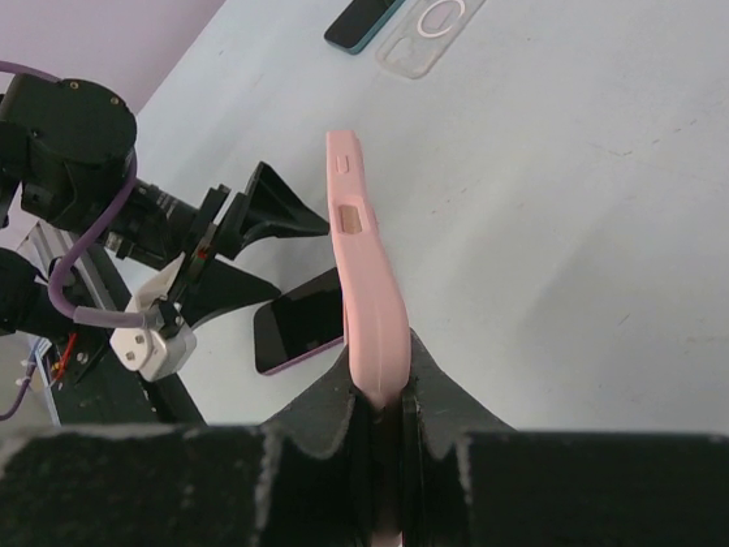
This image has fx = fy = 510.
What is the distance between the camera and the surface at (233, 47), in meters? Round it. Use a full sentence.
Along the camera's viewing axis, the surface at (233, 47) is 0.77 meters out.

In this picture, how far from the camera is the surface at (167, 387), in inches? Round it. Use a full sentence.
The surface at (167, 387) lies at roughly 22 inches from the camera.

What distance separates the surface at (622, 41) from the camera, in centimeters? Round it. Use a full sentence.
The range from the camera to the surface at (622, 41) is 40 centimeters.

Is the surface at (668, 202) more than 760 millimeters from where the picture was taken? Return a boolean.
false

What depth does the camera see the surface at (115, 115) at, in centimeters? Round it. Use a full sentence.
The distance from the camera to the surface at (115, 115) is 32 centimeters.

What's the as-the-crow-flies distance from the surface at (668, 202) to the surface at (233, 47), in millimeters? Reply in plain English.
Straight-line distance, the surface at (668, 202) to the surface at (233, 47): 657 millimeters.

